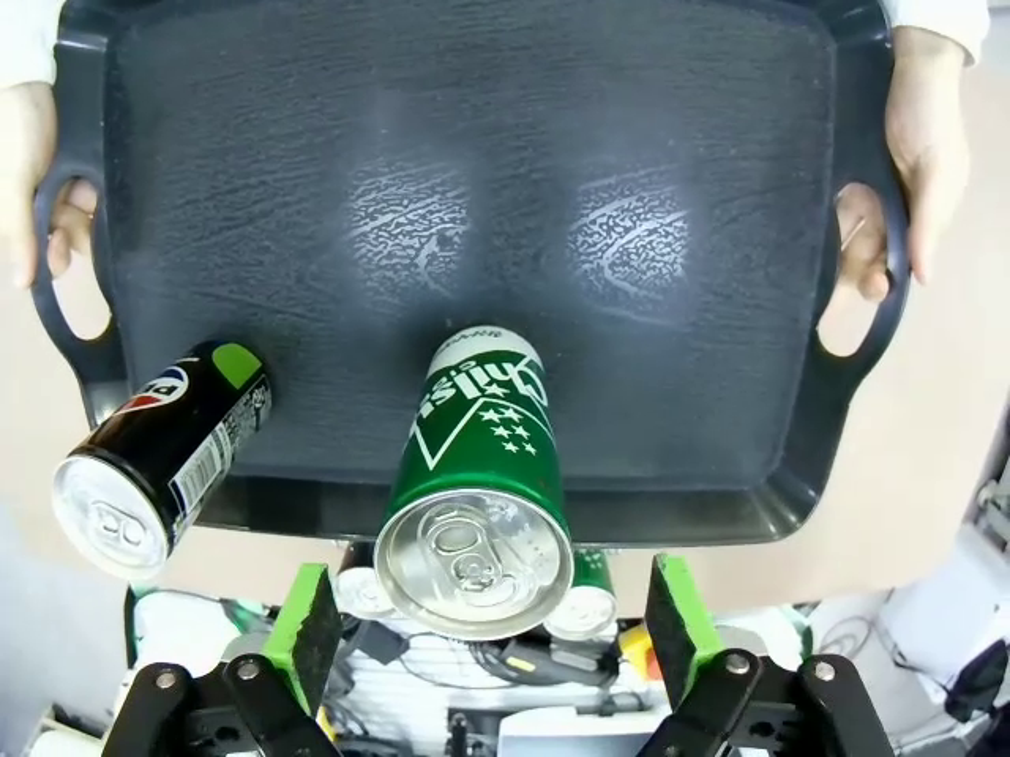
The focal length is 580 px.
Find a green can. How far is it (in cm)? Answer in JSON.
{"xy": [584, 615], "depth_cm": 37.5}
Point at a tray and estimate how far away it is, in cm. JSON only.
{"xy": [349, 182], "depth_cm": 24.2}
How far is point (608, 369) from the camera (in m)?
0.28
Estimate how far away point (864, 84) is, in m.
0.20
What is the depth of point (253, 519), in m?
0.29
